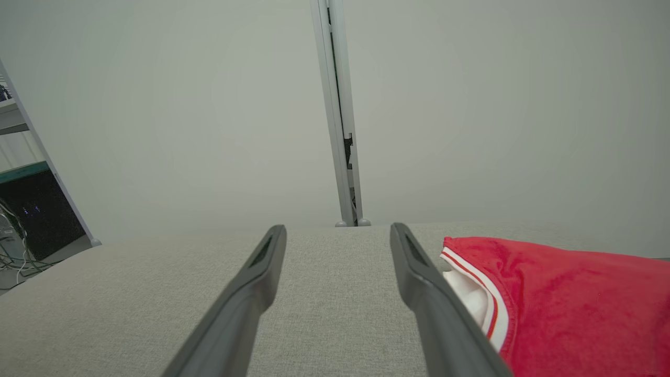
What is the Euclidean distance between the spot at pixel column 379, row 140 and the garment at column 565, row 303?
[A] 550 mm
[B] 1862 mm
[C] 3428 mm
[D] 1012 mm
A
Tell me how far into the scene the spot at pixel column 107, row 167 sits, measured from the camera.
[A] 224 mm
[B] 117 mm
[C] 823 mm
[D] 429 mm
C
What's the distance to the spot at pixel column 186, row 63 from the camera position?
[A] 1133 mm
[B] 405 mm
[C] 678 mm
C
So how far away from us is the garment at column 565, row 303 in this picture?
[A] 204 mm
[B] 374 mm
A
So which is further, the spot at pixel column 379, row 140 or the spot at pixel column 525, row 287?
[A] the spot at pixel column 379, row 140
[B] the spot at pixel column 525, row 287
A
From the camera, how far is the spot at pixel column 324, row 128?
[A] 1504 mm
[B] 326 mm
[C] 152 mm
[D] 700 mm
D
how far away is the spot at pixel column 289, row 86 from the camera in this shot
[A] 1431 mm
[B] 671 mm
[C] 315 mm
B
